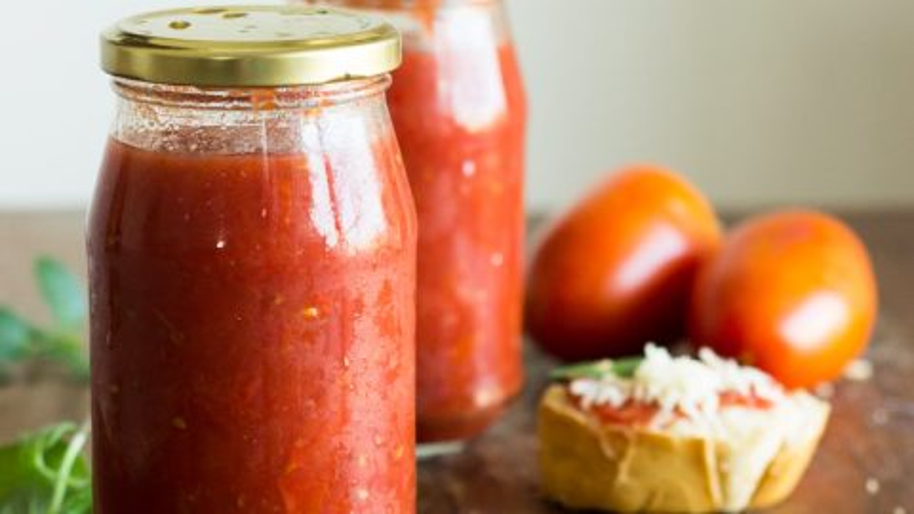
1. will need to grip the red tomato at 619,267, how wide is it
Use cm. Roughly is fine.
about 4cm
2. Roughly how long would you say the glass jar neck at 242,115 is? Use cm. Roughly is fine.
about 5cm
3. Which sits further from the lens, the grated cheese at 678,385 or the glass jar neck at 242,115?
the grated cheese
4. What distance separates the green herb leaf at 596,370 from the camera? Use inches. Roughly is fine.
about 25in
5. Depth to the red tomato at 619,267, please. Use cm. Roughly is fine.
about 69cm
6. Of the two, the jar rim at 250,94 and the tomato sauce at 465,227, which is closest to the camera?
the jar rim
